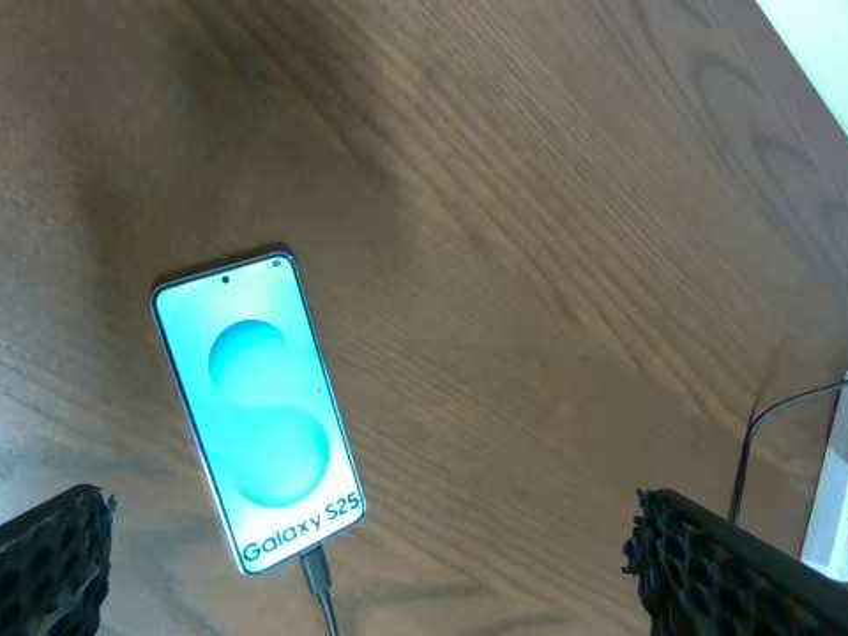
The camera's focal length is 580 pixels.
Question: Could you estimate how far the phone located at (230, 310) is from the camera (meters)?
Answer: 0.267 metres

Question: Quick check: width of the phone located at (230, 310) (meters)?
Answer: 0.070 metres

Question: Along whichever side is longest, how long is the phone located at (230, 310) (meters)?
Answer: 0.144 metres

